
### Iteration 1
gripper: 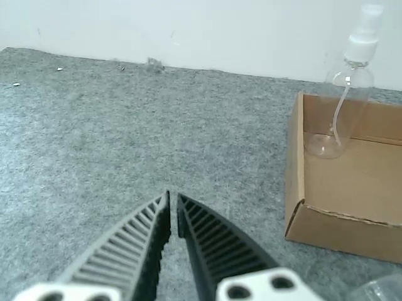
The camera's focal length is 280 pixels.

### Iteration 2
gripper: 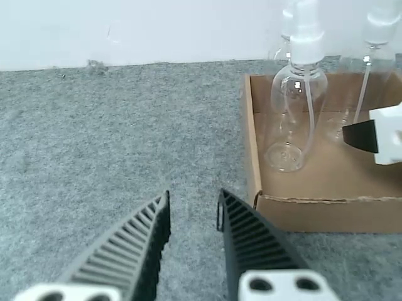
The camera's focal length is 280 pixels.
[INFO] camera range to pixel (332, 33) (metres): 0.421
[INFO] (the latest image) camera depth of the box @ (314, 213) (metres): 0.206
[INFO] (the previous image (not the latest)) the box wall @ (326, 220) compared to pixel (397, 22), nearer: box wall @ (326, 220)
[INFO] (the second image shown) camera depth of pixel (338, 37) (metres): 0.423
